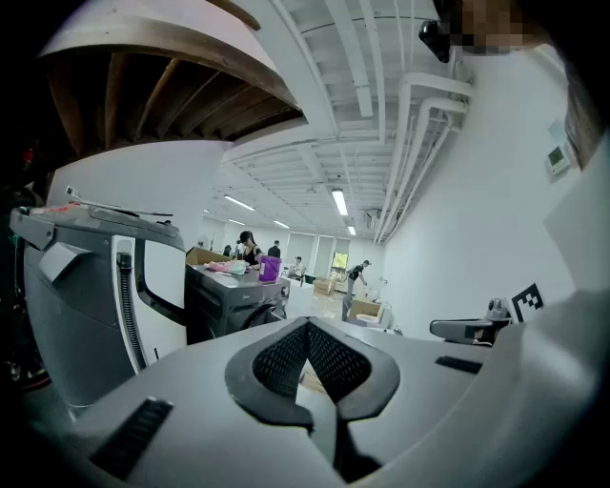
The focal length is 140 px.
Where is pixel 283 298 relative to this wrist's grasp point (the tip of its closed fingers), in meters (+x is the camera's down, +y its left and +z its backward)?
(0.338, 0.163, -0.929)

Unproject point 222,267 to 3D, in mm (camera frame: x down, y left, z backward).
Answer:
(142, 558, -905)

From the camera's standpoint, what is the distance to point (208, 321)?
0.658 meters

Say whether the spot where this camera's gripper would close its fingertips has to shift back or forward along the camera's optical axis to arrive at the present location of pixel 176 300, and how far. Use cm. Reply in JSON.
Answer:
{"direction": "forward", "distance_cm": 39.0}

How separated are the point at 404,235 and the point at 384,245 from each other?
7.027 feet

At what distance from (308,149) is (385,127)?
103.4cm

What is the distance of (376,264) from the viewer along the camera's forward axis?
461.5 centimetres

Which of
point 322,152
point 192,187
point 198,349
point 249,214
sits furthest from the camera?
point 249,214

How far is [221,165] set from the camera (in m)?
2.264

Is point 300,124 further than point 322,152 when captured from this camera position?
No

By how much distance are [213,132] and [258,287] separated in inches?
80.89

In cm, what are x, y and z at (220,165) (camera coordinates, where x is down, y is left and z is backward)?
(-160.4, 164.3, -238.5)

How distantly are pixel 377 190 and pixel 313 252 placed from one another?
3.064 metres

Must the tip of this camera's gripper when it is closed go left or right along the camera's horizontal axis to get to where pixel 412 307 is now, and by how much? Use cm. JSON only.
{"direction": "right", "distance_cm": 141.4}

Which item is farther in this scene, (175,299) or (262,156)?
(262,156)

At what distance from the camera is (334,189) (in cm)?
235.6

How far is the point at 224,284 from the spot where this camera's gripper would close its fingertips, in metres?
0.687

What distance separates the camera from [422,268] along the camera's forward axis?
1506mm

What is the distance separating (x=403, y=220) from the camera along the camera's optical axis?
2823 mm

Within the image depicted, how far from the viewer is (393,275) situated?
10.027ft

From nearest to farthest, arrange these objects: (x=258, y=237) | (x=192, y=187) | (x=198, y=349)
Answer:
1. (x=198, y=349)
2. (x=192, y=187)
3. (x=258, y=237)

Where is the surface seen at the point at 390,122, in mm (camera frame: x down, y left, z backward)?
(-1297, -896, -1091)

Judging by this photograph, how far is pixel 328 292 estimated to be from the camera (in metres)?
4.939

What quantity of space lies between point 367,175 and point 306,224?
3.222m

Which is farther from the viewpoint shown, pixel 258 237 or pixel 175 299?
pixel 258 237

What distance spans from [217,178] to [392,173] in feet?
12.483

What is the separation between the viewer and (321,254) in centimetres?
501.9
